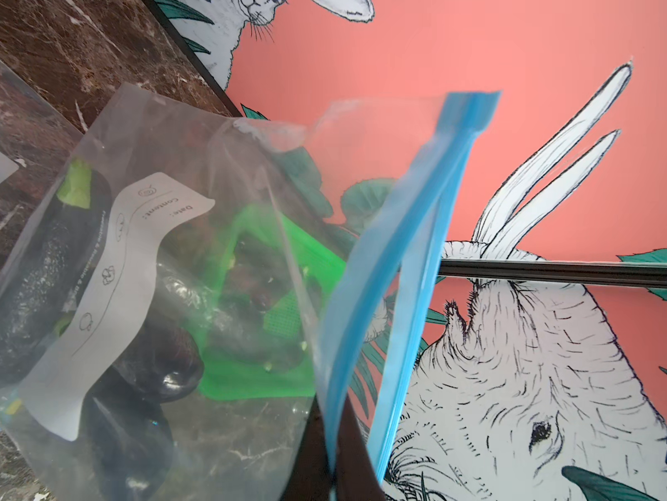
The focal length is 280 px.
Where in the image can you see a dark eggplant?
[38,277]

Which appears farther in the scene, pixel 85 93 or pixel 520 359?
pixel 520 359

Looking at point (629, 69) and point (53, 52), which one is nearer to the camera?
point (53, 52)

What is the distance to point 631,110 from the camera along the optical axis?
367mm

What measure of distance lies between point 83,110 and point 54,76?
0.036 metres

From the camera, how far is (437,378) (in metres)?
0.678

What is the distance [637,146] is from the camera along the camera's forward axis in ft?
1.315

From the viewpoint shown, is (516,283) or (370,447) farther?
(516,283)

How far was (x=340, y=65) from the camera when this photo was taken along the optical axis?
1.395 ft

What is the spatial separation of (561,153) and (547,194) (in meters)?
0.090

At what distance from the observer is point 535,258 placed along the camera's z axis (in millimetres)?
669

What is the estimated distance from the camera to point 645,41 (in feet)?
1.012

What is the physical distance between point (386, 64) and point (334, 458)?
46.2cm

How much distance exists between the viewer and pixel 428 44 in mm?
371

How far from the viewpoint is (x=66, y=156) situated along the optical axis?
30.8 cm

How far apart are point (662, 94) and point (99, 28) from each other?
0.694 metres

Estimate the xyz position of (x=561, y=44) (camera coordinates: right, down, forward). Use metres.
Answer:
(0.272, -0.230, 0.329)

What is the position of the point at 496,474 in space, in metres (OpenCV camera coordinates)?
(0.310, 0.399, 0.547)
